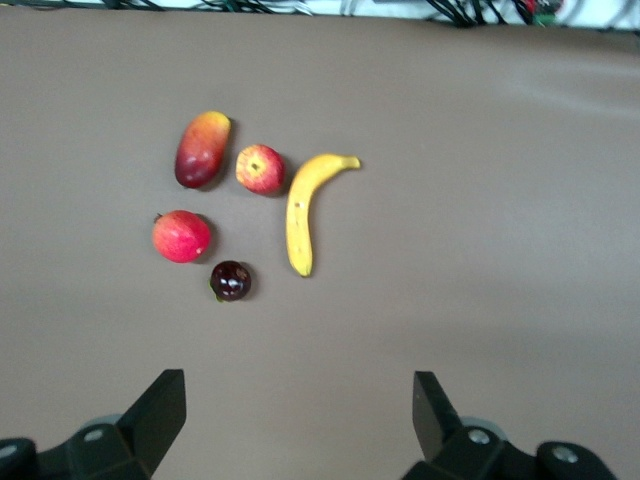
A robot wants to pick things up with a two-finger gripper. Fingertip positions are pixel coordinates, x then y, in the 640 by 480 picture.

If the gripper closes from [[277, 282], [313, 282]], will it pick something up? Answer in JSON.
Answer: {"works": false, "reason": "misses"}

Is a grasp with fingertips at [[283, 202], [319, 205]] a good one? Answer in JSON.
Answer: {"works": true}

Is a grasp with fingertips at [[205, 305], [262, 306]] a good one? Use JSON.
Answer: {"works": false, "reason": "slips"}

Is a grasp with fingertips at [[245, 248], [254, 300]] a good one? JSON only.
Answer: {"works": false, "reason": "slips"}

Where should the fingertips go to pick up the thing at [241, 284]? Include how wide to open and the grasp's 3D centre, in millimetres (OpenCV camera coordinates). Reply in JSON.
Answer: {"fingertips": [[225, 254], [241, 305]], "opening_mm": 81, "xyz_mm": [-137, 54, 592]}

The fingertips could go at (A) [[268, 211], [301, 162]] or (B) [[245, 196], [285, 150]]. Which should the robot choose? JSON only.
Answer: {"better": "B", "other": "slips"}

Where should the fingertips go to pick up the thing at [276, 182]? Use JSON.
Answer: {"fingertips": [[246, 195], [281, 147]]}

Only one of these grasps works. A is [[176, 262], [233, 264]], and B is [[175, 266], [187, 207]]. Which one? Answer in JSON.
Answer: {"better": "B", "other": "finger_hits_object"}

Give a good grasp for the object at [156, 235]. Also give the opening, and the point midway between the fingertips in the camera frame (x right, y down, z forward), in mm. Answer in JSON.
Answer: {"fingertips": [[183, 267], [184, 206]], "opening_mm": 90, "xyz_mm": [-208, -11, 576]}

